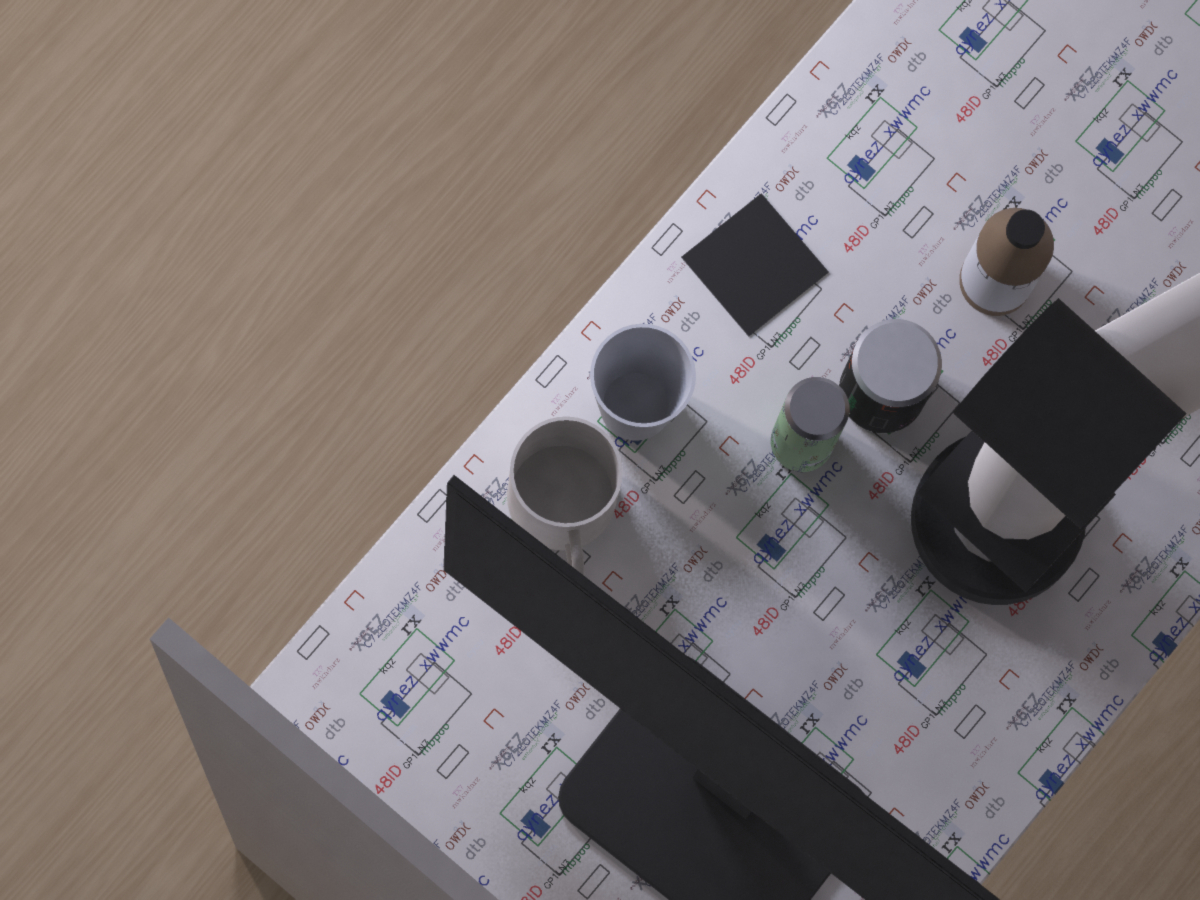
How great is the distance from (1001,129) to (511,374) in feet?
3.069

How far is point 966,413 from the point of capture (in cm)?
268.3

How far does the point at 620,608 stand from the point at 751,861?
1.661 feet

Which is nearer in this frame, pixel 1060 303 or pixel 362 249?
pixel 1060 303

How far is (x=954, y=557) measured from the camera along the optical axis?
3.226m

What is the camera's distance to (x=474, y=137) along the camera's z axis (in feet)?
13.773

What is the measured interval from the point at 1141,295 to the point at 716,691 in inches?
29.62

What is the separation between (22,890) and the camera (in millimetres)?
4007

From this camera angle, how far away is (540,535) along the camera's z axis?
320.5 centimetres

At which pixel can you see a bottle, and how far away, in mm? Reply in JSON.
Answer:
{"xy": [1006, 261], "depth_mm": 3176}

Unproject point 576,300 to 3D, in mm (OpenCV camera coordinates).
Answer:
(-25, -160, 4165)

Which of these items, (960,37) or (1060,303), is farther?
(960,37)

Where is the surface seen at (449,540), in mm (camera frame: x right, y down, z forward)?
(-115, 69, 2964)

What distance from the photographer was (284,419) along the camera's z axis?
13.529 ft

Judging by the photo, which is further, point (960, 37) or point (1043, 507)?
point (960, 37)

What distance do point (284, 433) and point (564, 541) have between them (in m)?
0.965

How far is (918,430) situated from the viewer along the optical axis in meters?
3.283

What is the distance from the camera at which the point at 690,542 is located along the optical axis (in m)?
3.254
